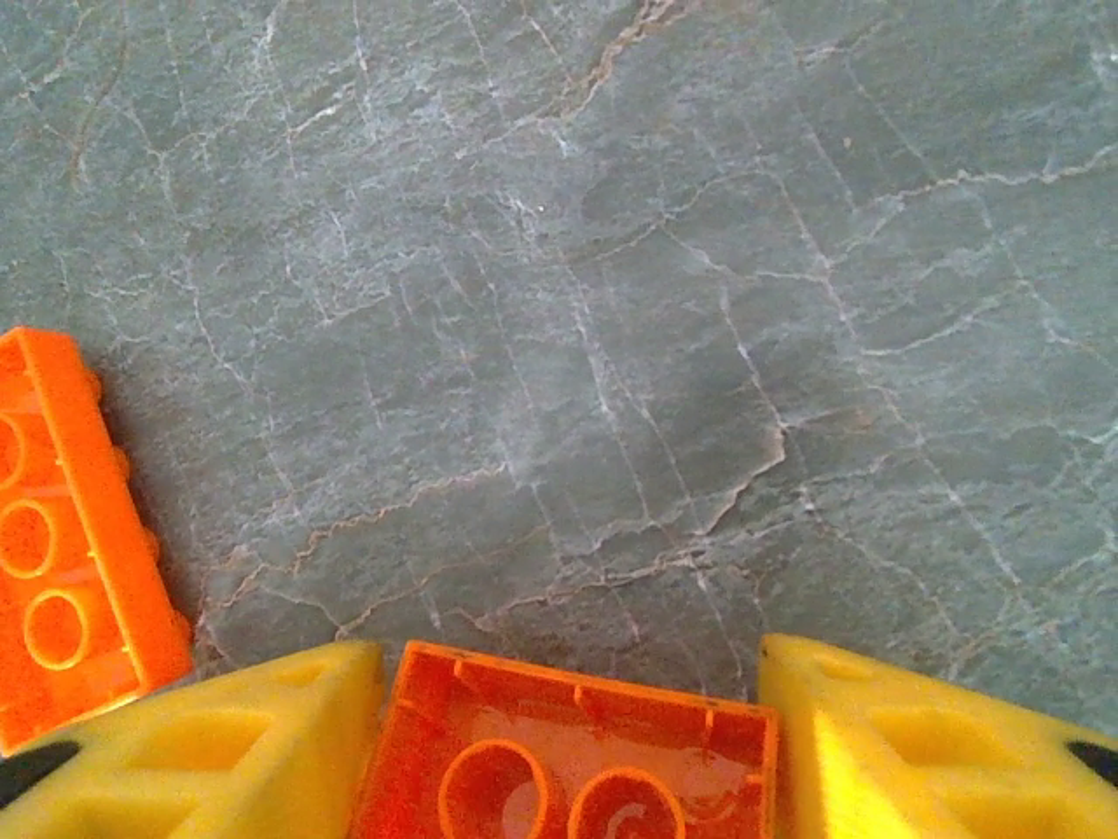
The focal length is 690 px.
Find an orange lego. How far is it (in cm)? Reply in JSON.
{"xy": [498, 747], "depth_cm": 8.3}
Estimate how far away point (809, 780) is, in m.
0.08
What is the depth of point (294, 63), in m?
0.12
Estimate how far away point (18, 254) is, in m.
0.13
